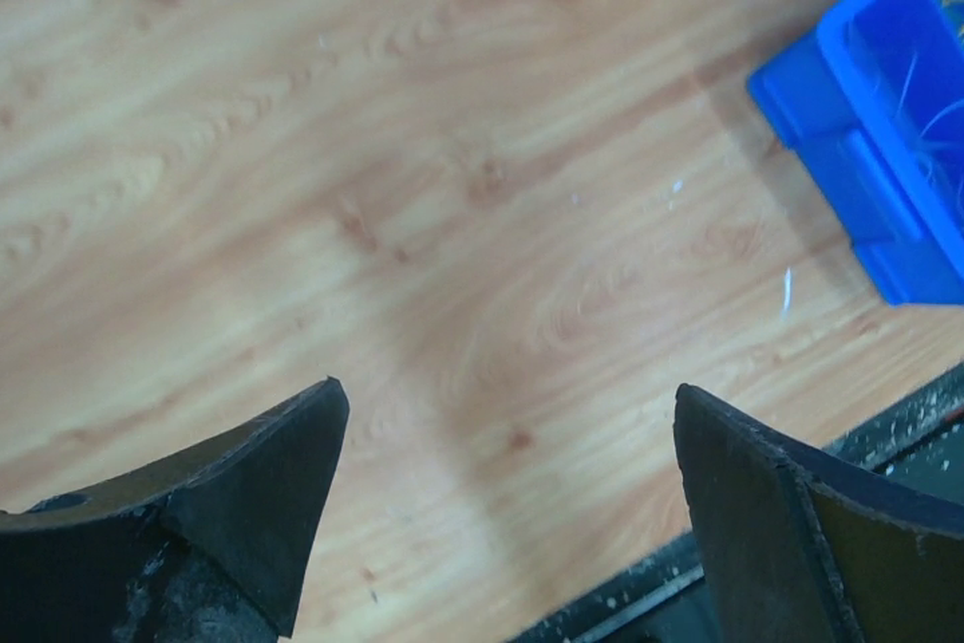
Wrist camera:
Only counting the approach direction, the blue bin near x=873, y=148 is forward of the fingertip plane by 19.6 cm.
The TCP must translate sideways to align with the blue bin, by 20.1 cm right.
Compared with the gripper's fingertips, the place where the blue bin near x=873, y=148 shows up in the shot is higher.
